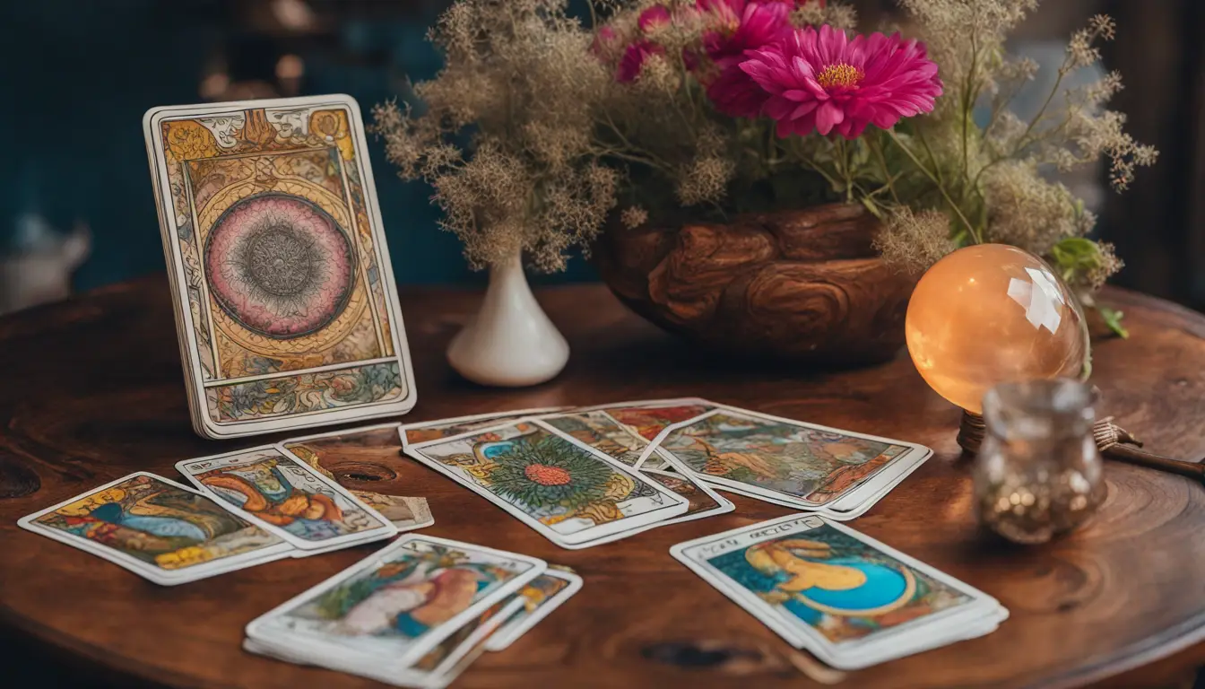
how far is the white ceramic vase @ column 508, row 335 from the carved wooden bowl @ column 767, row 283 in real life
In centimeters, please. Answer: 11.0 cm
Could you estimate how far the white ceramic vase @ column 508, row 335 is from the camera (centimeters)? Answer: 72.3 cm
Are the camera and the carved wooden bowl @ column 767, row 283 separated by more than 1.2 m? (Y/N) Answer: N
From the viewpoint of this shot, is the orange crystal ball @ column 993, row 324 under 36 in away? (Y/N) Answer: Y
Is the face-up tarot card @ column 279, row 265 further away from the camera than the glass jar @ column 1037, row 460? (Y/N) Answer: Y
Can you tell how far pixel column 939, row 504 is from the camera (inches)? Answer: 24.0 in
